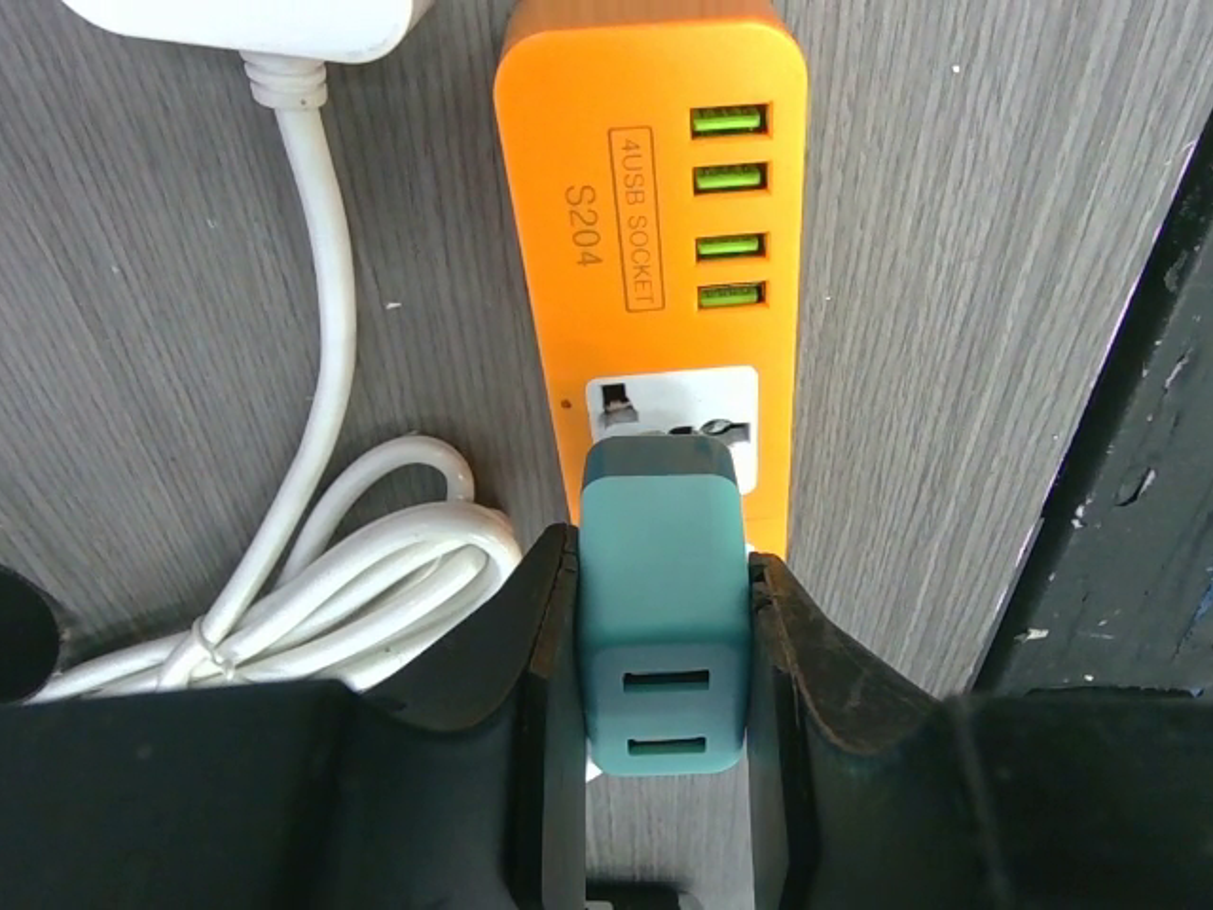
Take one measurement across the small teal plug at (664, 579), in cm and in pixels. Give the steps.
Actual span ≈ 5.5 cm
Opposite edges: (664, 436), (664, 774)
Apparent span = 774 - 436 = 338 px
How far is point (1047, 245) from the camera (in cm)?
18.5
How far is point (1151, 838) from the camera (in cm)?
3.5
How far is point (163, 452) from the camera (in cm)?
19.3
